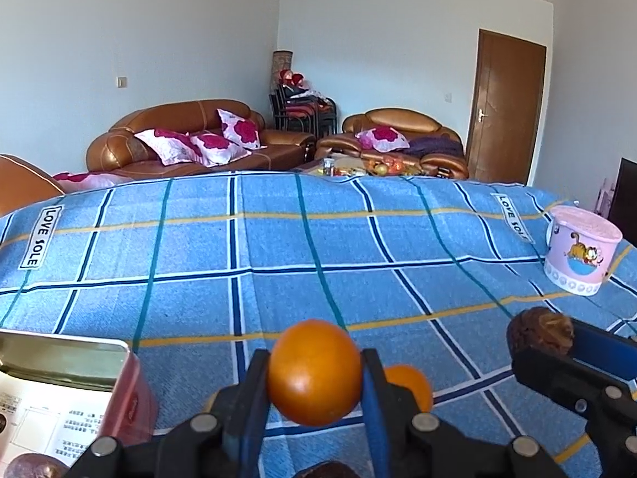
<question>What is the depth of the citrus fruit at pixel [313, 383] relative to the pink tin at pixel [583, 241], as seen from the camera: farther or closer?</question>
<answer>closer</answer>
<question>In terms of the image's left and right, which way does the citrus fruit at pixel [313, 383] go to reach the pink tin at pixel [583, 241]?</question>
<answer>right</answer>
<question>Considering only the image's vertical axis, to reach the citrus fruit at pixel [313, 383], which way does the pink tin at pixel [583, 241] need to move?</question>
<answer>down</answer>
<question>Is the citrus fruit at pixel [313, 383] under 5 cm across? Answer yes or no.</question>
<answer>Yes.</answer>
